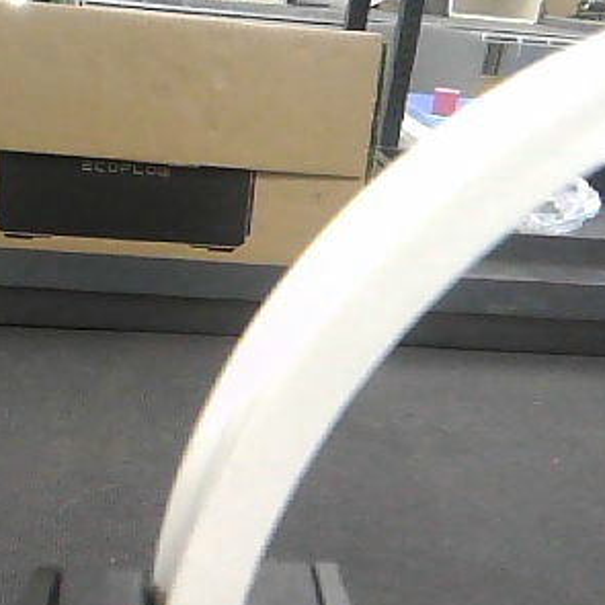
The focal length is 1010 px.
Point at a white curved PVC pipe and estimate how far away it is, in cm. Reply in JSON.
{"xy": [450, 199], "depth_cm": 8.6}
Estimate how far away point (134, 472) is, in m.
0.727
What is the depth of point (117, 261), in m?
0.912
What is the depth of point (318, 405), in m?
0.087
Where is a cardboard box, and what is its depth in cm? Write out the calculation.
Location: (68, 128)
Edges: (103, 252), (124, 11)
Size in the image = √((124 - 103)² + (252 - 11)²) = 242 px
Real size ≈ 21.1 cm
Distance = focal length × real size / size in the image = 1010 × 21.1 / 242 = 88.1 cm
